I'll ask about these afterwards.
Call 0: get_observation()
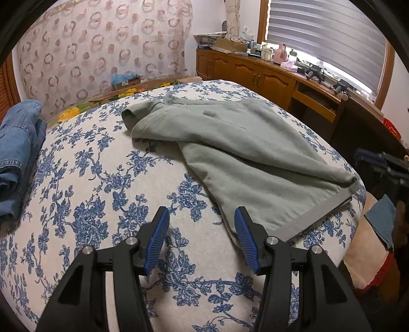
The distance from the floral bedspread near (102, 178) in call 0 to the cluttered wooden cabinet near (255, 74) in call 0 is 58.9 inches.
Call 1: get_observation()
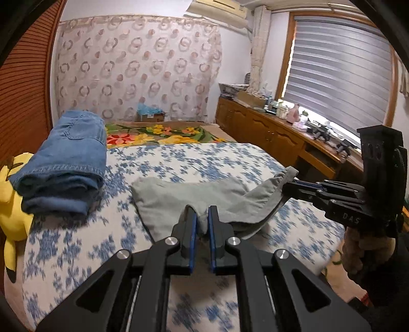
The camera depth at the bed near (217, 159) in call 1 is 17.6 inches.
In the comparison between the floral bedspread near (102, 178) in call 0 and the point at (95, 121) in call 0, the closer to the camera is the floral bedspread near (102, 178) in call 0.
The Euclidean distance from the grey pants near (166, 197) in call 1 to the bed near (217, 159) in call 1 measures 9.1 inches.
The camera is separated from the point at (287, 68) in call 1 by 59.5 inches.
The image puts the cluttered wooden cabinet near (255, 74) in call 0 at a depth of 47.3 inches.
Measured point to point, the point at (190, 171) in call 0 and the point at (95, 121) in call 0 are 9.3 inches apart.
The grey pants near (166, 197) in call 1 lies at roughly 10.0 inches from the camera.
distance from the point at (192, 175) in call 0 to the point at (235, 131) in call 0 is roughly 2.7 inches
